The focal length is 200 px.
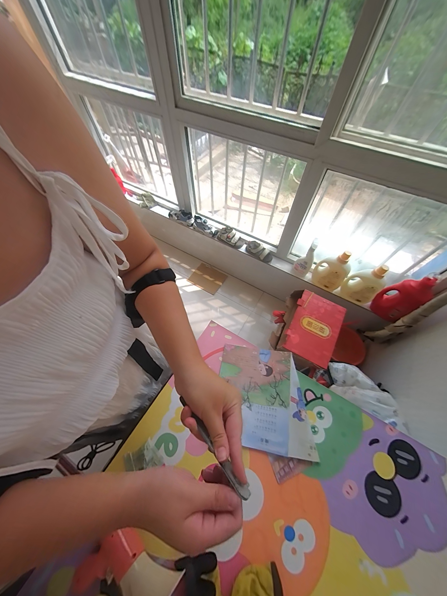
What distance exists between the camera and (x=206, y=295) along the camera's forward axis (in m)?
1.61

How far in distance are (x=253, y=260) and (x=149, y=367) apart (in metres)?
1.43

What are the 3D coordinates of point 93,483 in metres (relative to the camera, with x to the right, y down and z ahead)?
(-0.148, 0.212, 0.224)

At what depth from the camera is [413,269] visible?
3.621ft

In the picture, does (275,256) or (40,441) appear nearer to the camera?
(40,441)

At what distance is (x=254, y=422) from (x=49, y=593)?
420 mm

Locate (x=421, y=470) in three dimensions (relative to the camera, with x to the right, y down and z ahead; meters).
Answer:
(0.408, 0.356, 0.404)

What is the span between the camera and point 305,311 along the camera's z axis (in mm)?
1076

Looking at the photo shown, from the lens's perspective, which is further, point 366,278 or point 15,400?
point 366,278

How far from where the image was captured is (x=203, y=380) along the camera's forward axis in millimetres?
265

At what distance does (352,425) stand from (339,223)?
97.4 cm

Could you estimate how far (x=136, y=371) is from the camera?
402mm

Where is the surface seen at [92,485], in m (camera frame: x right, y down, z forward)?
(-0.148, 0.212, 0.223)

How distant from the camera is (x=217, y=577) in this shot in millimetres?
318

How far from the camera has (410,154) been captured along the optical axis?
2.393 ft

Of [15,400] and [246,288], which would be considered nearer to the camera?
[15,400]

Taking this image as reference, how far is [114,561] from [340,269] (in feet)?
4.22

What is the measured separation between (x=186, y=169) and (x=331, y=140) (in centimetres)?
77.7

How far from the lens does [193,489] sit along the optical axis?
210 mm

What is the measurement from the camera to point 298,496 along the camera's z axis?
38.4 cm

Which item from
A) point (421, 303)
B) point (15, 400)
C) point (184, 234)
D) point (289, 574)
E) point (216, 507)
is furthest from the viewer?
point (184, 234)

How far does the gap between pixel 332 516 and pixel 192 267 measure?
162.0cm

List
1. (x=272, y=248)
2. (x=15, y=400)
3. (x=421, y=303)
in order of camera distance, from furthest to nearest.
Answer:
(x=272, y=248), (x=421, y=303), (x=15, y=400)
